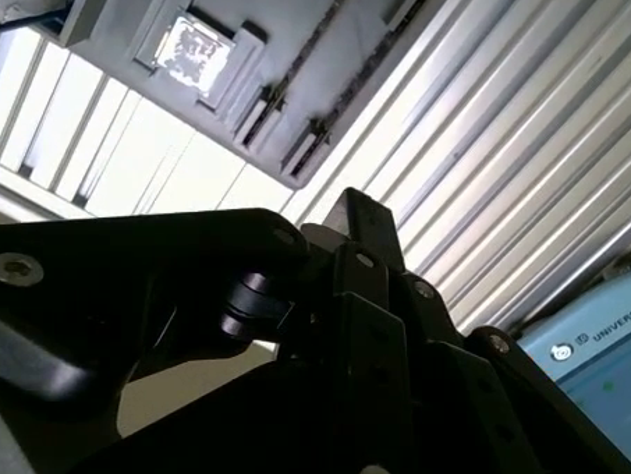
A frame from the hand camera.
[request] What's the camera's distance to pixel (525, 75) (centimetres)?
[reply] about 34.3 cm
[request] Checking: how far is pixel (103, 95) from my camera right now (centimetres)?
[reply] about 35.5 cm
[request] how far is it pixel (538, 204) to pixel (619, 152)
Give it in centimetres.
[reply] about 6.2 cm
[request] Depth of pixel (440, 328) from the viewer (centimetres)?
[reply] about 11.1 cm
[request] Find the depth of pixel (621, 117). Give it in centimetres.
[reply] about 35.5 cm
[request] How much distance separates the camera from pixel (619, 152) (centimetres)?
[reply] about 36.6 cm
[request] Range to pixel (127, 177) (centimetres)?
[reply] about 38.3 cm
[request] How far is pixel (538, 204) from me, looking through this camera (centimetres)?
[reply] about 38.6 cm
